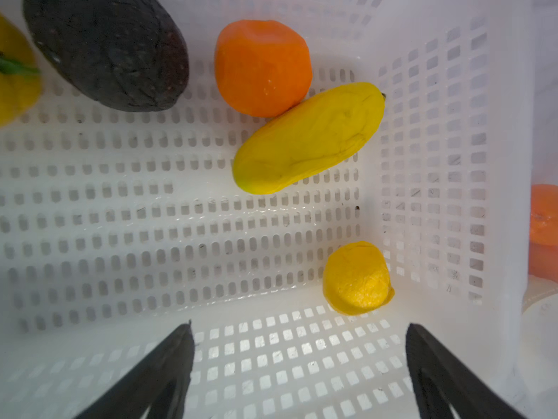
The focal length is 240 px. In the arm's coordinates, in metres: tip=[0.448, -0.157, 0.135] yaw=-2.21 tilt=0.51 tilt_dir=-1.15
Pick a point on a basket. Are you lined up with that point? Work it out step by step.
Basket: at (447, 177)
Going straight down, the gripper lands at: (264, 264)
Offset right in the image ≈ 0.115 m
Offset up in the image ≈ 0.065 m
Image right, in the arm's axes = (cos(yaw), sin(yaw)) = (cos(-2.21), sin(-2.21)) = (-0.597, -0.803)
Image up, in the arm's axes = (-sin(yaw), cos(yaw)) = (0.803, -0.597)
Move = offset right × image right + offset up × image up = 0.115 × (-0.597, -0.803) + 0.065 × (0.803, -0.597) = (-0.016, -0.131) m
Goal = tip + move = (0.448, -0.157) + (-0.016, -0.131) = (0.432, -0.288) m
Length of the move = √((-0.016)² + (-0.131)²) = 0.132 m
Lined up (within 0.02 m)? 0.132 ≥ 0.02, so no
